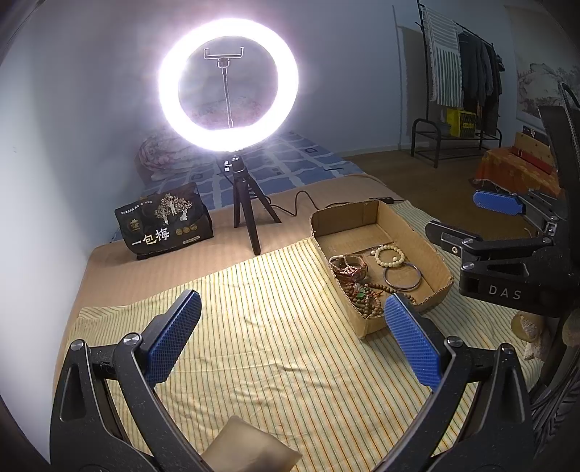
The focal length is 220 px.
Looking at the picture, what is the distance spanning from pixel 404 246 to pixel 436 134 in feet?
5.86

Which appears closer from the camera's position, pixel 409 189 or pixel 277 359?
pixel 277 359

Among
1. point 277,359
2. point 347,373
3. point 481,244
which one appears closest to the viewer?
point 481,244

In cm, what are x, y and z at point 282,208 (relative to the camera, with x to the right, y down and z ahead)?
(-2.3, -5.8, 61.7)

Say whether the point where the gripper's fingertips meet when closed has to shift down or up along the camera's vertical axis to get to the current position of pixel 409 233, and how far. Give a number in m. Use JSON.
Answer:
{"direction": "up", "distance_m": 0.027}

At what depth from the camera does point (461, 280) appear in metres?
0.10

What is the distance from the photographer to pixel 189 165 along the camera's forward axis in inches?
42.92

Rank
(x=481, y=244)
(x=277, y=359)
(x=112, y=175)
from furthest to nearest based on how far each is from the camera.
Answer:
(x=112, y=175) > (x=277, y=359) > (x=481, y=244)

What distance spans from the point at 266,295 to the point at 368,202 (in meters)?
0.29

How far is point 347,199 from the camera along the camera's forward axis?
61.7 centimetres

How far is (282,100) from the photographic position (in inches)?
13.60

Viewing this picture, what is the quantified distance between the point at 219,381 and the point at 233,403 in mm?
41

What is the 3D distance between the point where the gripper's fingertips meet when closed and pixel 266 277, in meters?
0.28

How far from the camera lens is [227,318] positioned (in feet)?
1.11

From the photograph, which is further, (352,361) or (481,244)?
(352,361)

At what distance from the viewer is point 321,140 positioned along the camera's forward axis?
1767 mm

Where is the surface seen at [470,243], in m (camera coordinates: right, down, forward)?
(0.113, 0.009, 0.107)

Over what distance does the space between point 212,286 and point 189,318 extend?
1.077 ft

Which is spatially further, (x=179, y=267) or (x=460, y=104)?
(x=460, y=104)

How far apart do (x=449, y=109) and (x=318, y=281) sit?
2184 millimetres

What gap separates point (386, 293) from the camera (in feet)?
1.09

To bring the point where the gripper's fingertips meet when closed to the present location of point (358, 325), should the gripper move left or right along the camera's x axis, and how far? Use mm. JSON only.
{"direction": "right", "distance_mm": 91}

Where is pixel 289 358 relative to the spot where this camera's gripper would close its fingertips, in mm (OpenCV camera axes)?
(-2, 145, 144)

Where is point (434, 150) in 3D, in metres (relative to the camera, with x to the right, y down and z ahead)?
(1.476, -0.807, 1.851)

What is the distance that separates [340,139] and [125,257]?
1802 mm

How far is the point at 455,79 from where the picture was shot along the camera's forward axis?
1249mm

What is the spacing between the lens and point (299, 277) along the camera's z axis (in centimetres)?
39.8
